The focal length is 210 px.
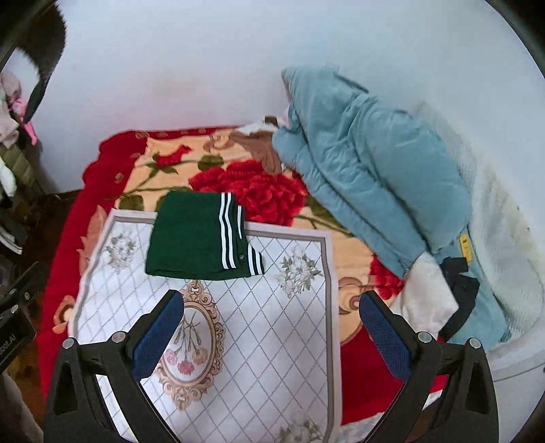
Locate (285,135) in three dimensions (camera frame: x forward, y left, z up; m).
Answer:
(1.041, -0.068, 0.517)

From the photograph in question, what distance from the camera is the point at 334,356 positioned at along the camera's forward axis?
1.911 ft

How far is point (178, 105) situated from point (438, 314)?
1.615 m

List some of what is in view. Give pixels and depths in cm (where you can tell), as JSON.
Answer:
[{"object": "white floral mat", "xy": [273, 327], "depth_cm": 62.1}, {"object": "red rose-patterned blanket", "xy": [112, 161], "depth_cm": 95.9}, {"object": "light blue padded coat", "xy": [371, 173], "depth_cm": 80.7}, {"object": "dark green garment", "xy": [190, 234]}]

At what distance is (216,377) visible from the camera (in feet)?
1.644

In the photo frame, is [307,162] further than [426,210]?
Yes

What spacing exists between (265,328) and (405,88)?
1.747 metres

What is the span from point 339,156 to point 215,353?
0.915 m

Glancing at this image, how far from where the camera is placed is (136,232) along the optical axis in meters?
0.734

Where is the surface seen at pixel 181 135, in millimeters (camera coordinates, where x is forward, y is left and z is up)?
(1140, 581, 617)

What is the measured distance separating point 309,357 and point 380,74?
64.26 inches

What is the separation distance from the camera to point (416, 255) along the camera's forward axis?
0.717 meters

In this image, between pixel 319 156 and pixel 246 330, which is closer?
pixel 246 330

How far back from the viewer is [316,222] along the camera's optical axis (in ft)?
2.953

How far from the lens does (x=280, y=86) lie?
1.029m

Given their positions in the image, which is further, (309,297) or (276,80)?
(276,80)

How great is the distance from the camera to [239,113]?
114.5 cm

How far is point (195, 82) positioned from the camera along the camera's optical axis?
89.9 centimetres
